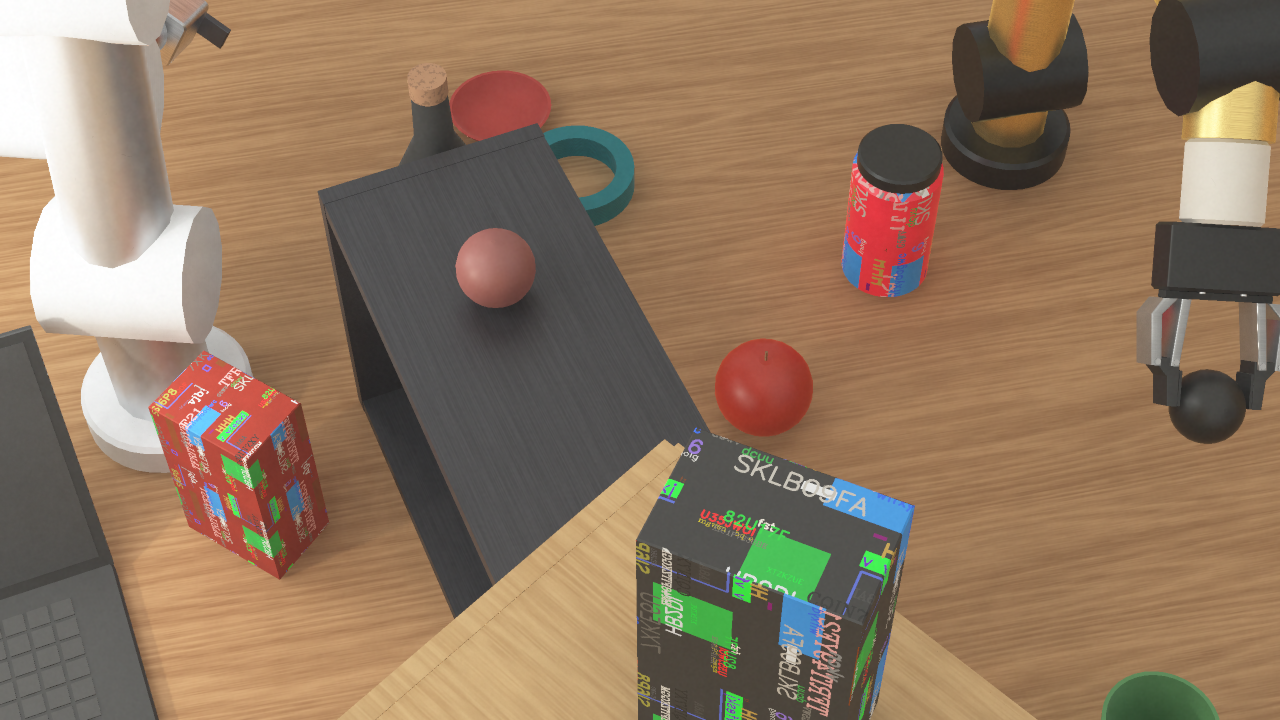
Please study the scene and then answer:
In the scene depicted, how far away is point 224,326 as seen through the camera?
5.681 ft

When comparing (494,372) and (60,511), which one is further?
(60,511)

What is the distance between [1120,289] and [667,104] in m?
0.467

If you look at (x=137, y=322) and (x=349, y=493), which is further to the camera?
(x=349, y=493)

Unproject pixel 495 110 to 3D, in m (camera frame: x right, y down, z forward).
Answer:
(-0.140, -0.241, 1.890)

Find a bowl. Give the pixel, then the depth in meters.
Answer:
[498, 104], 1.895 meters

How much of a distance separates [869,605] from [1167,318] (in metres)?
0.780

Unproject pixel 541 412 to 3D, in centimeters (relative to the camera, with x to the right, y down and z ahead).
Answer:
(-6.8, 3.6, 134.7)

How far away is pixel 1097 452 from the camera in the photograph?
1.643m

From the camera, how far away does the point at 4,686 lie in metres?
1.498

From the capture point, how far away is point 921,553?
1582 millimetres

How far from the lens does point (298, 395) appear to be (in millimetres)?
1684

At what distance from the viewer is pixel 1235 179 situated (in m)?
1.442

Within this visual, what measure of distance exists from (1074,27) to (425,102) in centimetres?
61.3

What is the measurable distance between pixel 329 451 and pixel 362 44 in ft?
1.631

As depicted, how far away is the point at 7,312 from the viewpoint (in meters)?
1.743

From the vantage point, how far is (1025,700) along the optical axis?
150.0 centimetres

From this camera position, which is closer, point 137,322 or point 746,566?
point 746,566
